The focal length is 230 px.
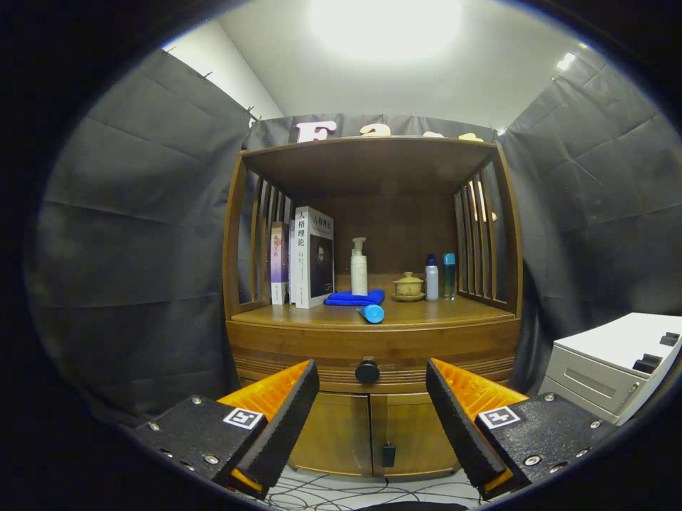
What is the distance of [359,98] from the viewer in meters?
1.616

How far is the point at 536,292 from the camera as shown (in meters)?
0.884

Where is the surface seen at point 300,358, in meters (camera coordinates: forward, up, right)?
(0.356, -0.197, -0.073)

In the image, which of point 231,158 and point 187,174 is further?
point 231,158

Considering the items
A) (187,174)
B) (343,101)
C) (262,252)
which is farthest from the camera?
(343,101)

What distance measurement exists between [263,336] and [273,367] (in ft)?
0.230

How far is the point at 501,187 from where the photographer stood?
0.350 metres

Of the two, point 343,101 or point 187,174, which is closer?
point 187,174

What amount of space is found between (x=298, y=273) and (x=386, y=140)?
0.388 m

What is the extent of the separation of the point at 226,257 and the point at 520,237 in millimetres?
540

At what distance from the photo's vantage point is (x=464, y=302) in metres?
0.498

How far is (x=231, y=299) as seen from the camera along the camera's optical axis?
1.370 feet

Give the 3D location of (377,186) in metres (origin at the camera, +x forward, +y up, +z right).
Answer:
(0.656, 0.236, 0.103)

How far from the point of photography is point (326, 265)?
0.652 m

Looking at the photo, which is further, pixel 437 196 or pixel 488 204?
pixel 437 196

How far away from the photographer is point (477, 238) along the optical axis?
1.671ft

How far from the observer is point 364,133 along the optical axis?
1.423 m

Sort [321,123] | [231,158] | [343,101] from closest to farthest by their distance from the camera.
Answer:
[231,158] → [321,123] → [343,101]

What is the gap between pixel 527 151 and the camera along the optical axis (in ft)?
3.059

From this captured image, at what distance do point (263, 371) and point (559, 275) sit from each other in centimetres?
127.9

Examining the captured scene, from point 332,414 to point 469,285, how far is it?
49.9 centimetres

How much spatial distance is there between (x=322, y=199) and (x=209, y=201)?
2.215 ft

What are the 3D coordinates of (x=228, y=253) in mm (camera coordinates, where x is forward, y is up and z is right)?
(414, 6, -219)
